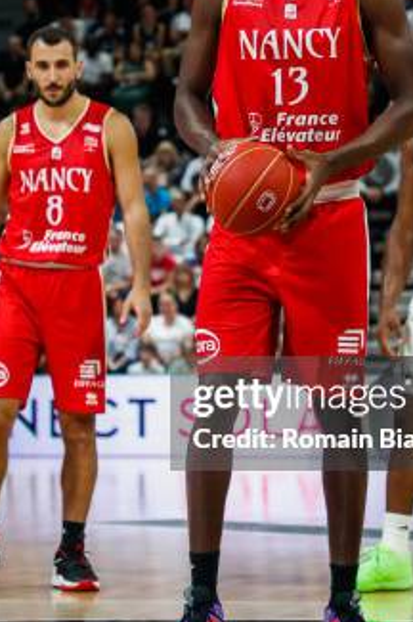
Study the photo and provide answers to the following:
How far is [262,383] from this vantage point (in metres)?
6.46

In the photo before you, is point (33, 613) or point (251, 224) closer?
point (251, 224)

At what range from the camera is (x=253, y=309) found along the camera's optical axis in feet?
21.1

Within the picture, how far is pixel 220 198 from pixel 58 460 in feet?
37.2

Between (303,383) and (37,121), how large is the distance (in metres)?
2.65

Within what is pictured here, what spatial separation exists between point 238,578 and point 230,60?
286 cm

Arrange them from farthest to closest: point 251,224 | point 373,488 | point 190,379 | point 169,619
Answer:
point 190,379
point 373,488
point 169,619
point 251,224

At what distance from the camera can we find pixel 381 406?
9.31 metres

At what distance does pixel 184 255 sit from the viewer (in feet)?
62.7

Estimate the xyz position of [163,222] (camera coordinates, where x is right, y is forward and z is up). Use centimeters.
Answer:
(-36, 1936, 74)

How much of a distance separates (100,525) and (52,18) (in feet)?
45.0

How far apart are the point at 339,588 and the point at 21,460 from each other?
10909 millimetres

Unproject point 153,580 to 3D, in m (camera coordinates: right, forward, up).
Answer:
(-0.20, 8.73, -1.01)

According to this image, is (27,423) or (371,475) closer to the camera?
(371,475)

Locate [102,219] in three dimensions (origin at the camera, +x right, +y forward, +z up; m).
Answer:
(-0.40, 8.80, 0.35)

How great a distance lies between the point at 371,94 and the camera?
20.1 meters

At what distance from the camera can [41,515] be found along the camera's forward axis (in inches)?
466

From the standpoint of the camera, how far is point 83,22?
934 inches

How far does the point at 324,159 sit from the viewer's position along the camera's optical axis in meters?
6.18

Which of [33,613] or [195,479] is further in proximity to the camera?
[33,613]

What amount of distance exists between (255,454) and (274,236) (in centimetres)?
866

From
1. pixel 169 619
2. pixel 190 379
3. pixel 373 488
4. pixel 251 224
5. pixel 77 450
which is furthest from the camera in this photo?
pixel 190 379

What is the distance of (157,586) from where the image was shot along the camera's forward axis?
853 cm
